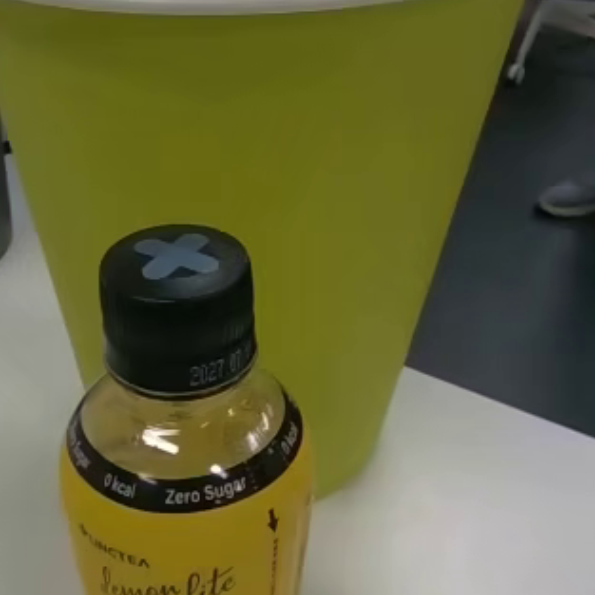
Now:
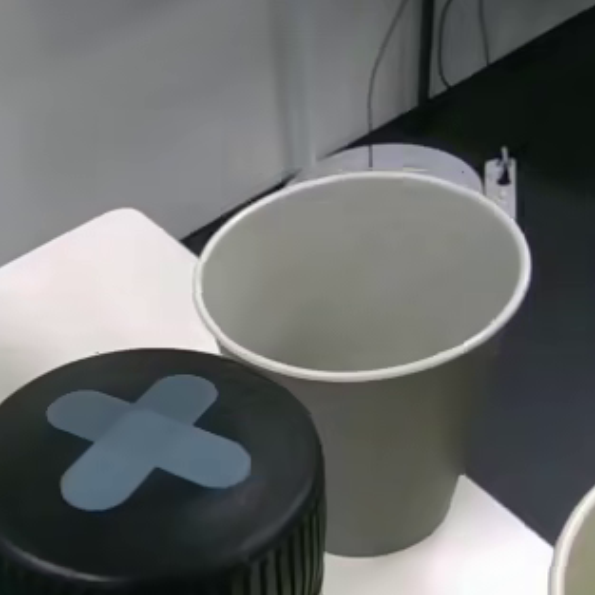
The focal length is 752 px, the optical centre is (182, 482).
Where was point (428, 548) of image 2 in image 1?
out of view
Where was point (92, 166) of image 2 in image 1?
out of view
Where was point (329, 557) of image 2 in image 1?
out of view
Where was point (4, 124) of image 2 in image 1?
out of view
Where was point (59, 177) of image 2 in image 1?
out of view
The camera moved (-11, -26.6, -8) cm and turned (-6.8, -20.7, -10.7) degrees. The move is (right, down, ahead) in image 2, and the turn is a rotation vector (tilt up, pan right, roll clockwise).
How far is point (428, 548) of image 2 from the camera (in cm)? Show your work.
Match in image 1: out of view, so can't triangulate
Depth by eye ≈ 60.1 cm
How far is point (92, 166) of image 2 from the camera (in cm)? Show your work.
Match in image 1: out of view, so can't triangulate
Depth by eye ≈ 188.8 cm
